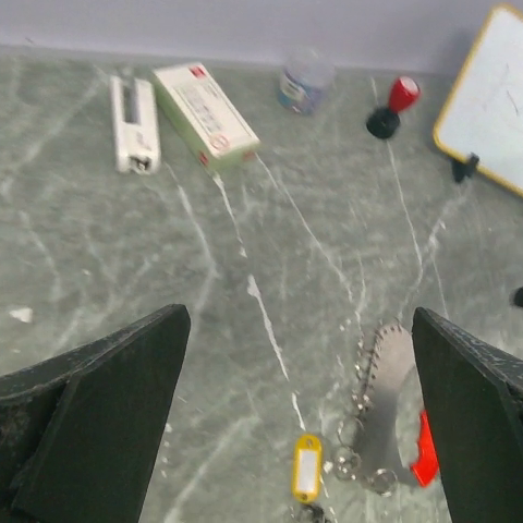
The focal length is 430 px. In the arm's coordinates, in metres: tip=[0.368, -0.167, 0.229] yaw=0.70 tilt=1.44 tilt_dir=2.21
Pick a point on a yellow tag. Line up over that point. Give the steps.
Yellow tag: at (308, 446)
Spot straight below the gripper: (212, 430)
Offset right in the picture ≈ 0.077 m
Offset up in the picture ≈ -0.006 m
Picture right, in the arm's axes = (cos(yaw), sin(yaw)) = (cos(0.70), sin(0.70)) = (0.765, 0.644)
Picture up, in the arm's axes = (-sin(yaw), cos(yaw)) = (-0.644, 0.765)
Move = offset right · picture right + offset up · picture up = 0.077 · (0.765, 0.644) + (-0.006) · (-0.644, 0.765) = (0.063, 0.045) m
New position = tip + move = (0.368, -0.167) + (0.063, 0.045) = (0.431, -0.122) m
Length of the move = √(0.063² + 0.045²) = 0.077 m
Lined up before moving (within 0.02 m)? 0.077 ≥ 0.02, so no
